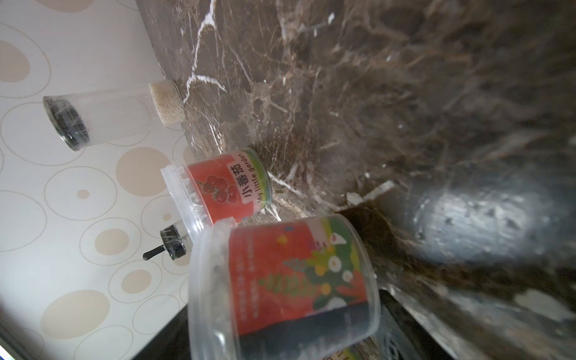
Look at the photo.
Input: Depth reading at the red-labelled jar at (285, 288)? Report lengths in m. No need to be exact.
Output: About 0.07 m.
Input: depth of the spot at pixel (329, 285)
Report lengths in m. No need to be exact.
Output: About 0.08 m.
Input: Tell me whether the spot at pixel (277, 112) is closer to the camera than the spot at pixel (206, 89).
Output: Yes.
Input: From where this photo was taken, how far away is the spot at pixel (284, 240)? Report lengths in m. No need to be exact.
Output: About 0.09 m.
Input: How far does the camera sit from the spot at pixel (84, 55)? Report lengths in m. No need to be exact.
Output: About 0.39 m.
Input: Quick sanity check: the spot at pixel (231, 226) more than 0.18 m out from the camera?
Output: No.
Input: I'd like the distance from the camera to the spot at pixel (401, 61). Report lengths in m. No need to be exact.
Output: About 0.06 m.
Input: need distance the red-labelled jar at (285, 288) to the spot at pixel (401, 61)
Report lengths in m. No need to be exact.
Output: About 0.08 m.
